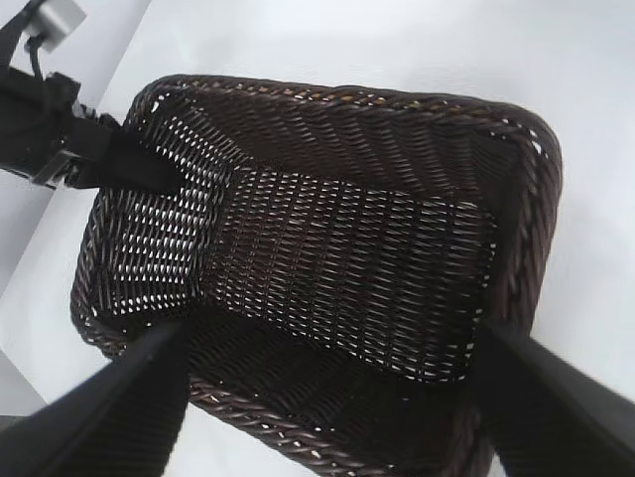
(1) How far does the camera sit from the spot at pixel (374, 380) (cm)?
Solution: 34.2 cm
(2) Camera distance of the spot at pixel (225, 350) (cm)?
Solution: 35.3 cm
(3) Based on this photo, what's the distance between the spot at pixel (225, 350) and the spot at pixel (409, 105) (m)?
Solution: 0.203 m
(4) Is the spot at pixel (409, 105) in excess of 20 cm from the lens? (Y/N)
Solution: Y
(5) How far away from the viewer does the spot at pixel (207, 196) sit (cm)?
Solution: 45.9 cm
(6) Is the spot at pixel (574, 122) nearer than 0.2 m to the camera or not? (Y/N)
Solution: N
